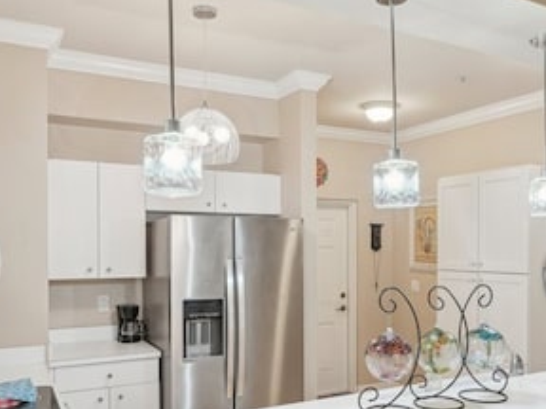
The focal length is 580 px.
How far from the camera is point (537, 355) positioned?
12.9 ft

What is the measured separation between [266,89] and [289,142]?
1.50 feet

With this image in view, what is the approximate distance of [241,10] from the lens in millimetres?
3113

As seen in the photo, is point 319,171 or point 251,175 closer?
point 251,175

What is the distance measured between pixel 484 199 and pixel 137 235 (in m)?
2.63

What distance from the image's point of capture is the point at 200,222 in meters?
3.84

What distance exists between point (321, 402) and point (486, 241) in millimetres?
3006

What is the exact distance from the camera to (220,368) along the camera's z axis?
151 inches

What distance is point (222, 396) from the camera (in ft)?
12.5

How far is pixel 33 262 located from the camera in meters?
3.54

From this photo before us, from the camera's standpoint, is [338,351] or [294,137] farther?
[338,351]

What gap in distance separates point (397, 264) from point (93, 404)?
3618 millimetres

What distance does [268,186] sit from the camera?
14.7ft

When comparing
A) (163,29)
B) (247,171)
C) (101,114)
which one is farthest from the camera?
(247,171)

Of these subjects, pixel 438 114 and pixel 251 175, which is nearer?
pixel 251 175

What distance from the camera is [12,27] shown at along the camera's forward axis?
344 centimetres

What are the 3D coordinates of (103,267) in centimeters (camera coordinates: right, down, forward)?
(-111, 43, 392)

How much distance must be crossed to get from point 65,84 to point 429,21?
2.79 metres

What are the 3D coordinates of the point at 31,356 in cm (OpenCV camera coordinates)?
(-140, 89, 347)

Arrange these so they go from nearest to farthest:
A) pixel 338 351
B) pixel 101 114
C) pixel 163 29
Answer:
pixel 163 29, pixel 101 114, pixel 338 351

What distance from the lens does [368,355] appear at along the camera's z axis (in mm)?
1647

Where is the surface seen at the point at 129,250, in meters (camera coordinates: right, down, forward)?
(-0.96, 0.32, 4.01)

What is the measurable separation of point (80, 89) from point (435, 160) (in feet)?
11.3
